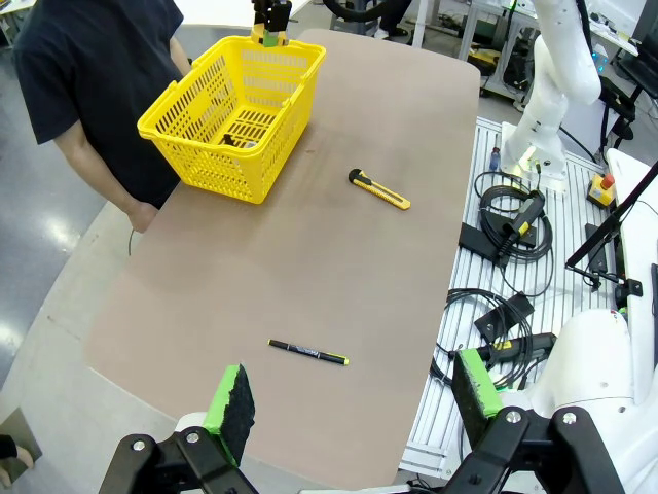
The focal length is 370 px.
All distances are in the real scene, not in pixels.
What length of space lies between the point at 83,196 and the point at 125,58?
1628 mm

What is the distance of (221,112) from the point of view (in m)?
0.817

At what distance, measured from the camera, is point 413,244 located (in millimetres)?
694

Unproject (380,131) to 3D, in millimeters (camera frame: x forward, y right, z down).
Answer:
(848, 128, -282)

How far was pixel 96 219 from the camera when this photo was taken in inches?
71.05

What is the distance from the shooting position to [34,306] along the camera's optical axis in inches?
60.33

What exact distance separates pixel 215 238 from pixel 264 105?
1.234 feet

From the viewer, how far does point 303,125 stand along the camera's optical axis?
792 mm

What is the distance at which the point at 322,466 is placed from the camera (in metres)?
0.499

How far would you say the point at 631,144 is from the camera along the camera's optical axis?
6.908 ft

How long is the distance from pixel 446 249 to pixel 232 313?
0.413m

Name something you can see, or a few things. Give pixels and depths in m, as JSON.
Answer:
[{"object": "basket", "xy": [221, 165], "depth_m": 0.611}]

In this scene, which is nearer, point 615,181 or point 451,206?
point 451,206

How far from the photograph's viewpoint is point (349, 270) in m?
0.666

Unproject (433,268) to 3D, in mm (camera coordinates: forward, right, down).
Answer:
(671, 197, 33)

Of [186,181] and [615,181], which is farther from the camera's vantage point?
[615,181]

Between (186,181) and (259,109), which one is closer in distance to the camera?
(186,181)

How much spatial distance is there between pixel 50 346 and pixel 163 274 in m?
1.374
